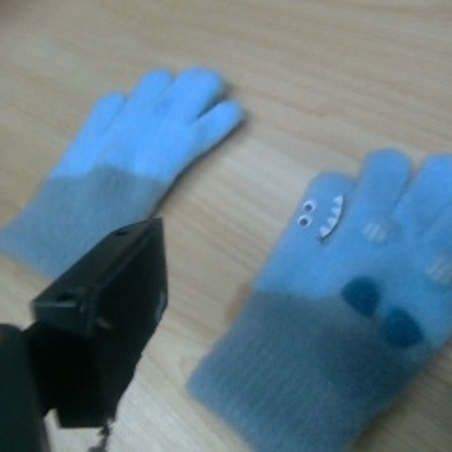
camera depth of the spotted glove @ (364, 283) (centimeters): 16
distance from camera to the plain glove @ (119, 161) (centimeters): 20
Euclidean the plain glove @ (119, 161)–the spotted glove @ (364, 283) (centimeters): 13
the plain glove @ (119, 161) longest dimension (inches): 5
